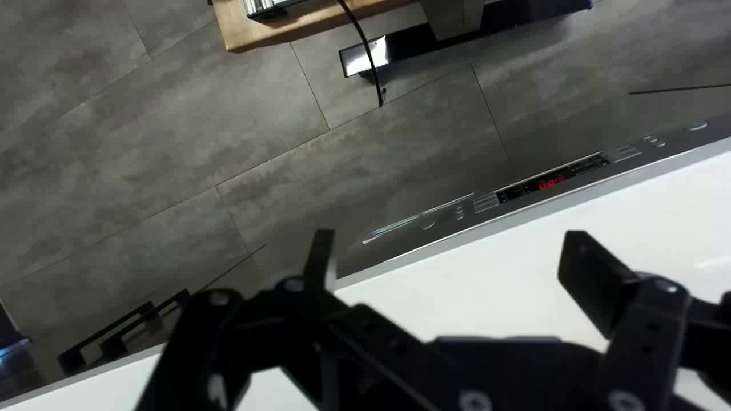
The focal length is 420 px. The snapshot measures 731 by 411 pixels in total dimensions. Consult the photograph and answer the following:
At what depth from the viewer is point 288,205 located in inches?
56.26

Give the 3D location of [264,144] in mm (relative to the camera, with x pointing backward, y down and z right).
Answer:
(-1402, -211, -348)

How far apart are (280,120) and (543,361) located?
1.358 metres

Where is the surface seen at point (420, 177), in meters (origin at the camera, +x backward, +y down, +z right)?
(-1.292, -0.092, 0.160)

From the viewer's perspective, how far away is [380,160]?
1.314 metres

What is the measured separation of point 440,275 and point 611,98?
97.0 cm

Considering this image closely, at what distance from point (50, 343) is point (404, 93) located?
6.184ft

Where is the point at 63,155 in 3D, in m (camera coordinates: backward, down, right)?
(-1.619, -0.199, -1.179)

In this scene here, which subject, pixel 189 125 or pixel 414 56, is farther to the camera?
pixel 189 125

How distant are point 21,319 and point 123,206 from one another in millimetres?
850

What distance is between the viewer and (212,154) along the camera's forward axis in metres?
1.461

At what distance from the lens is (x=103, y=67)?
149.2 cm

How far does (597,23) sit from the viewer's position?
43.14 inches

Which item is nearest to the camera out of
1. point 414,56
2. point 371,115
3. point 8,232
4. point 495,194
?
point 495,194

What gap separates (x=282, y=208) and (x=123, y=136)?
2.185 ft

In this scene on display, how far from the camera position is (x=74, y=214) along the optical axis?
1.673 m

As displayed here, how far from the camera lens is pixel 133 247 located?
1.635 meters

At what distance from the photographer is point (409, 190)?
130.9 centimetres

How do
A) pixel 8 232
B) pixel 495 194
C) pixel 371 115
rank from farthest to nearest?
pixel 8 232
pixel 371 115
pixel 495 194

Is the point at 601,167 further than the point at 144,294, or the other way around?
the point at 144,294

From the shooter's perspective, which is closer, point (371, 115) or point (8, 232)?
point (371, 115)

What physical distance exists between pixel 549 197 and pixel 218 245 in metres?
1.340

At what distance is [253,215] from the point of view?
4.831ft
